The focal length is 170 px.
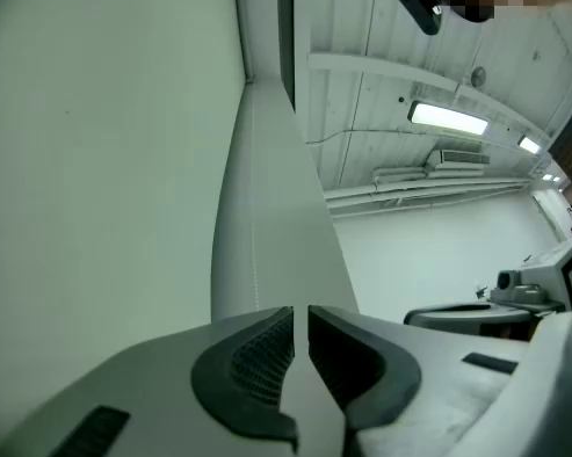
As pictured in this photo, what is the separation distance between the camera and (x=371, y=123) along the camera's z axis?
1.46 meters

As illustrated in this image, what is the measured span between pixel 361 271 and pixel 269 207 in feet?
6.14

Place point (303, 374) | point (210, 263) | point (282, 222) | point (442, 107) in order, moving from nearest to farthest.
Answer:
point (303, 374), point (210, 263), point (282, 222), point (442, 107)

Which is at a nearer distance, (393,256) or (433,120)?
(433,120)

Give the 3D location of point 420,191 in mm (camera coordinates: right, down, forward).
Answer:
(1770, -481, 1902)

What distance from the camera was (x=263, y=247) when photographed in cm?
31.6

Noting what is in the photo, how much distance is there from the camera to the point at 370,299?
174.2cm

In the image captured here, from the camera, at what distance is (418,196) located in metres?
1.96

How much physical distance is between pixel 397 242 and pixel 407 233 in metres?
0.23

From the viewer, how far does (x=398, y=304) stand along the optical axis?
1.67 metres

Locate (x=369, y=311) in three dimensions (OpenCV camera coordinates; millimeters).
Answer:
(894, 918, 1686)

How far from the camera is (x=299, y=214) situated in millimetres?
346

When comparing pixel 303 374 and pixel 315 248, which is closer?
pixel 303 374

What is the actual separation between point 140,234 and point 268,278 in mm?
198

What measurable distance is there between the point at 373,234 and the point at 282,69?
79.52 inches

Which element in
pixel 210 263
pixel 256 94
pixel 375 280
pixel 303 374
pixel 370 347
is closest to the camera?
pixel 370 347

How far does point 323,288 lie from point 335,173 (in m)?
1.98

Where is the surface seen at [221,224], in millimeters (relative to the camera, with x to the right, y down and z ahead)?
(-132, -8, 347)

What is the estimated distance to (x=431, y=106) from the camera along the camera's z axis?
3.211 feet

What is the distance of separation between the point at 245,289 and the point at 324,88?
1584 mm

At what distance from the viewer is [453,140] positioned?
1581 mm

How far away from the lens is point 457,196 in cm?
215.1
